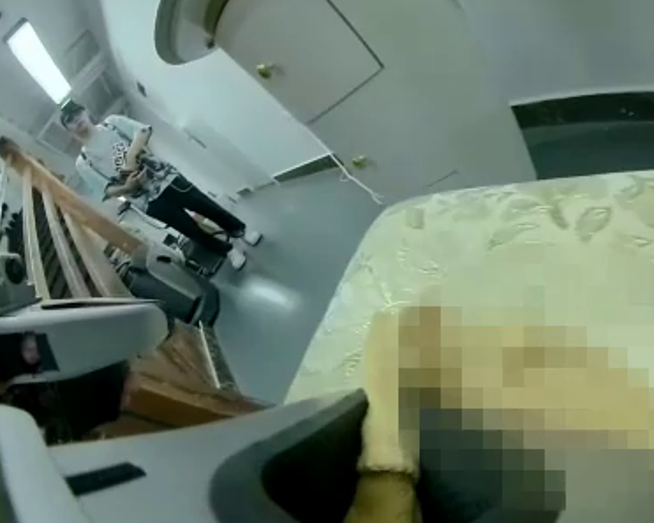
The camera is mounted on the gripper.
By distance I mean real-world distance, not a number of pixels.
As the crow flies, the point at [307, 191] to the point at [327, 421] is 192 cm.
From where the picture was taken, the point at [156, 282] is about 166 cm away.
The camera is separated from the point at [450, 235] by 14 cm.
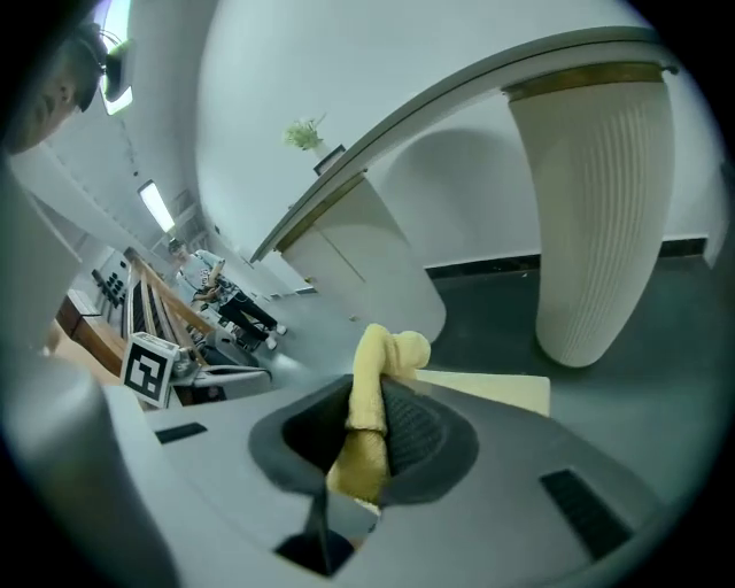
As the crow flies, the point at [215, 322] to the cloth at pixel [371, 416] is 305 cm.
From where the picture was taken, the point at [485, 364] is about 57 cm away.
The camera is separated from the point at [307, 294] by 244 cm.
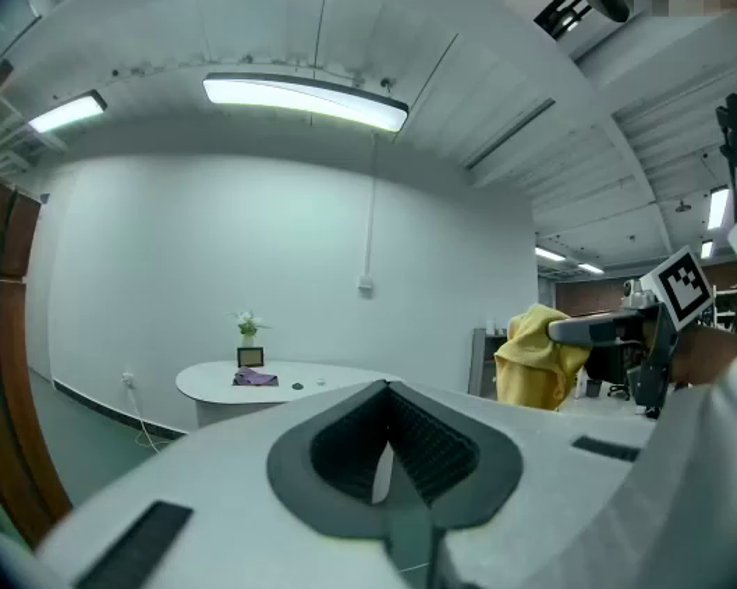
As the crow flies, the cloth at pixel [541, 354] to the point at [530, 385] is 4 cm.
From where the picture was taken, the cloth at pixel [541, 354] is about 20 cm away.
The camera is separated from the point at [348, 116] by 95 cm.
